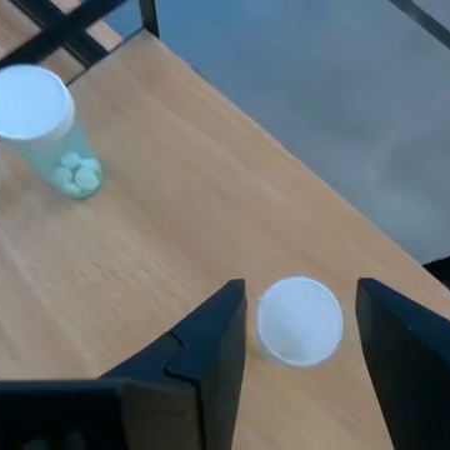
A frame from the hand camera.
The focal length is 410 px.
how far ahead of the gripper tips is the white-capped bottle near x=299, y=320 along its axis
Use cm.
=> 0.7 cm
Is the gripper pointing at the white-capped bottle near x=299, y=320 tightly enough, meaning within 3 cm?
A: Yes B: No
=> A
